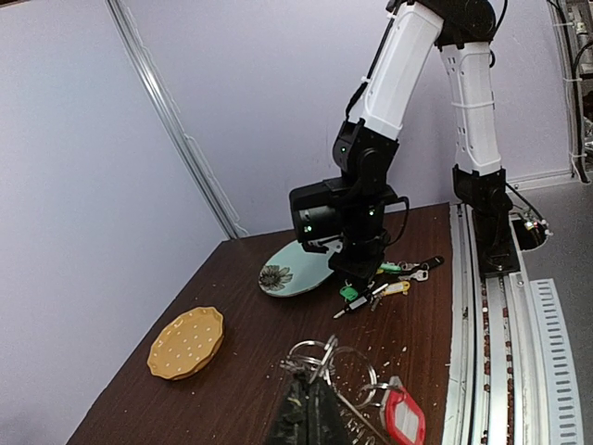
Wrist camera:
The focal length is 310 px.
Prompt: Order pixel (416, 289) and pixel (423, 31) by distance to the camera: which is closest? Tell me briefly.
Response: Pixel (423, 31) is nearer the lens.

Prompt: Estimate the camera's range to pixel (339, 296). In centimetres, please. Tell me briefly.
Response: 55.5 centimetres or so.

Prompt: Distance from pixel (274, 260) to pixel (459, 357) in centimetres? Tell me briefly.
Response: approx 46.9 centimetres

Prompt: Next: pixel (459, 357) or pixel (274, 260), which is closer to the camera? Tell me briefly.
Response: Pixel (459, 357) sits closer.

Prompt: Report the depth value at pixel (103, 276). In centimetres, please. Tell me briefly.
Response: Approximately 63.7 centimetres.

